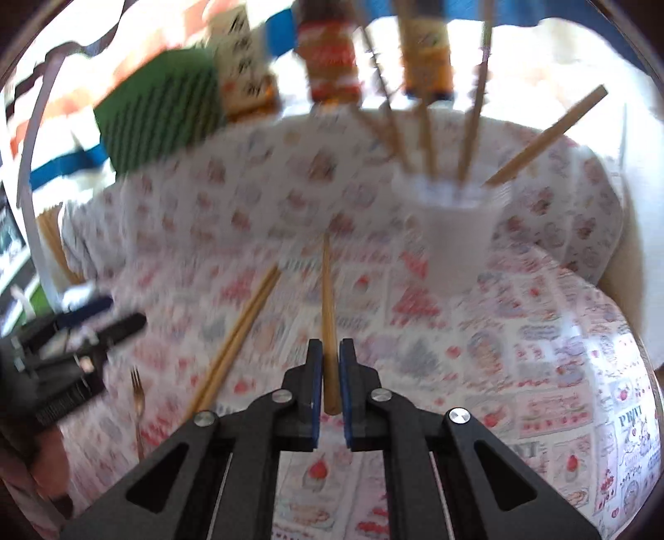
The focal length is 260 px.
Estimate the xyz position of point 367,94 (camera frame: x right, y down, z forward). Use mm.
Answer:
(48, -239, 261)

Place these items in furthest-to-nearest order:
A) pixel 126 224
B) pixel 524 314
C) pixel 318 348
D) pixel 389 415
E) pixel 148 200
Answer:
pixel 126 224 → pixel 148 200 → pixel 524 314 → pixel 318 348 → pixel 389 415

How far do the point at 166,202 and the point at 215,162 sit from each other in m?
0.114

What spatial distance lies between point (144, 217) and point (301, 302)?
0.319m

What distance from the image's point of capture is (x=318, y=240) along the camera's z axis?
300 millimetres

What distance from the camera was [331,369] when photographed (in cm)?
10.8

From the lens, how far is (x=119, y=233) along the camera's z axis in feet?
1.185

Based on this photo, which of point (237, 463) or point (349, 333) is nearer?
point (237, 463)

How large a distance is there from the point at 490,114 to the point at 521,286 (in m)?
0.175

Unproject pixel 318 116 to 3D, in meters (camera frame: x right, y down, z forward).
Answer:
(-0.011, -0.159, 0.210)

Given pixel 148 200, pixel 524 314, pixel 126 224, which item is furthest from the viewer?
pixel 126 224

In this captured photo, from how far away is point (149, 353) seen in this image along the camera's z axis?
0.650 ft

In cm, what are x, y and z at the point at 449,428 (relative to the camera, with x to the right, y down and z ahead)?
(3.6, 4.4, 6.0)

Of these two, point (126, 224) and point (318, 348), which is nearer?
point (318, 348)

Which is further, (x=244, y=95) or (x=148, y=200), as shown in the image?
(x=148, y=200)

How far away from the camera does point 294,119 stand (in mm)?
216

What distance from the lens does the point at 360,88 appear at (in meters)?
0.218

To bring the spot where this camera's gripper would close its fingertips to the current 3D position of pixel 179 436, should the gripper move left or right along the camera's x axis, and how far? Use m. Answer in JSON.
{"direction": "left", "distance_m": 0.045}

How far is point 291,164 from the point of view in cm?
25.1

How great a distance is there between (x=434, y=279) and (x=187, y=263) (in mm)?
302

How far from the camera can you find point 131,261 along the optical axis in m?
0.376

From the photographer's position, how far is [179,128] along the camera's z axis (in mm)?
205

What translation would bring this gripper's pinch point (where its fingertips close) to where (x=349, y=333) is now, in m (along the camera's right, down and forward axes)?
(0.014, 0.005, 0.065)

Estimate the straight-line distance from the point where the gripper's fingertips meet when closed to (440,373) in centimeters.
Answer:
8.5

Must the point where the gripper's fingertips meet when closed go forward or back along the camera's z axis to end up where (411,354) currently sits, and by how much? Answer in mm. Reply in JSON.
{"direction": "forward", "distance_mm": 42}

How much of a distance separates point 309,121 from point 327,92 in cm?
4.5

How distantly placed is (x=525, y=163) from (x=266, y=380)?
0.770 ft
